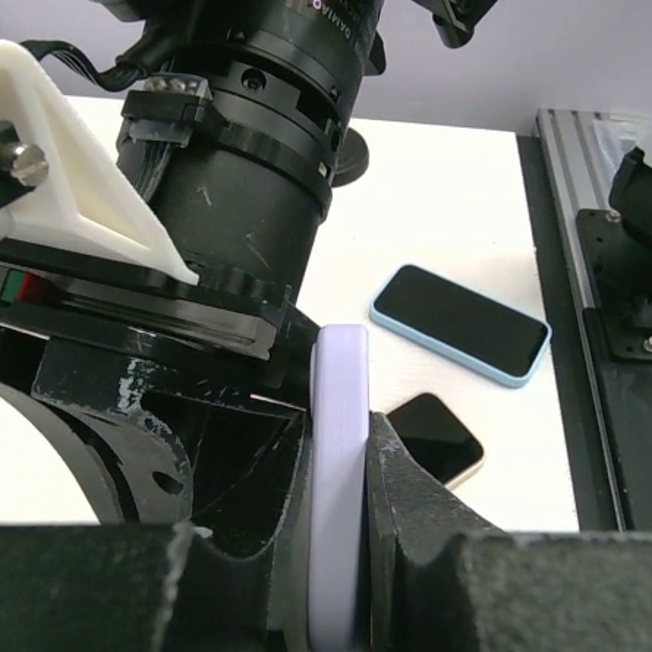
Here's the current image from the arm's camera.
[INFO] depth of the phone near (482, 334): 0.494 m
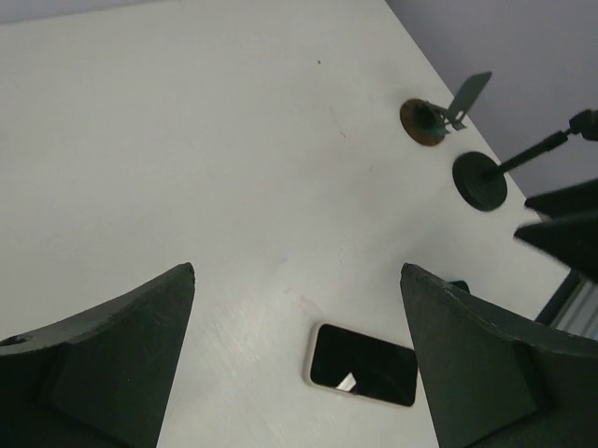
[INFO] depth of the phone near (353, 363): 0.433 m
